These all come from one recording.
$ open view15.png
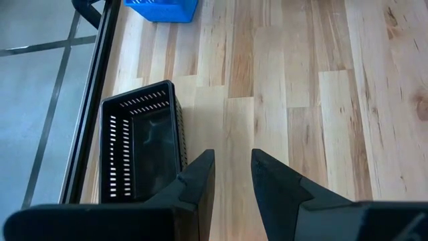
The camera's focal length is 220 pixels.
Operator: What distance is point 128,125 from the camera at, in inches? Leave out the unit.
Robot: 13.1
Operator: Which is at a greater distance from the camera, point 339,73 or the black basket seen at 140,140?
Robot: black basket seen at 140,140
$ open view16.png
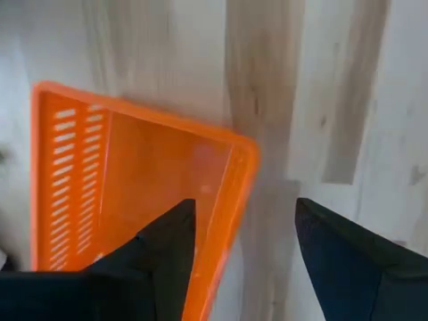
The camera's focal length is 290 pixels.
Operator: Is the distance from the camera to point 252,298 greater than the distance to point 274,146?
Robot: Yes
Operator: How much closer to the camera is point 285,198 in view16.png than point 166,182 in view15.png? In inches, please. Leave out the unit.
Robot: 3.9
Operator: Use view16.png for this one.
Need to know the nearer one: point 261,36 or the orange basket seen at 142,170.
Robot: point 261,36
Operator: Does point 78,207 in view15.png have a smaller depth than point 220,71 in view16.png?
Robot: Yes
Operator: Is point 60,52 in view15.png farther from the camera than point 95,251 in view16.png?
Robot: Yes
